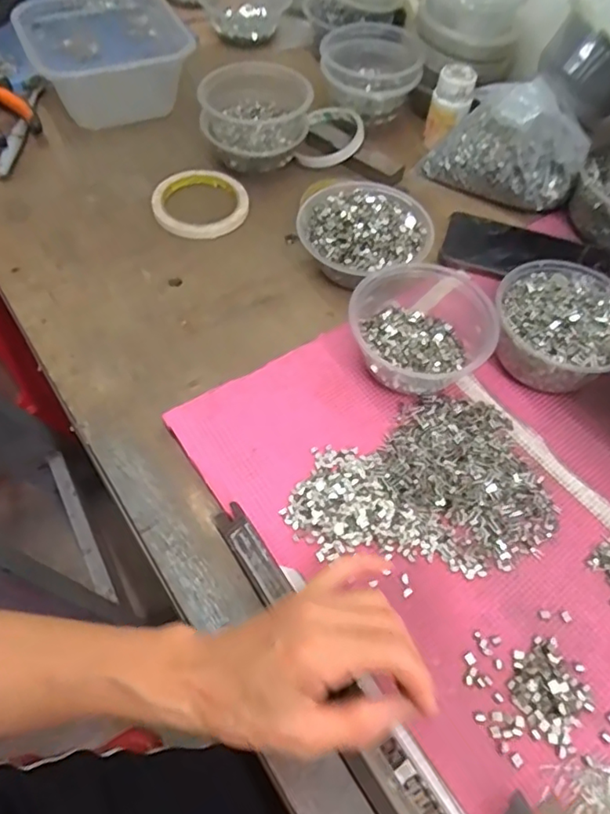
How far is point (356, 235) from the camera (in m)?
0.518
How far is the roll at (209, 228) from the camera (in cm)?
61.3
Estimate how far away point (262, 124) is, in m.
0.587
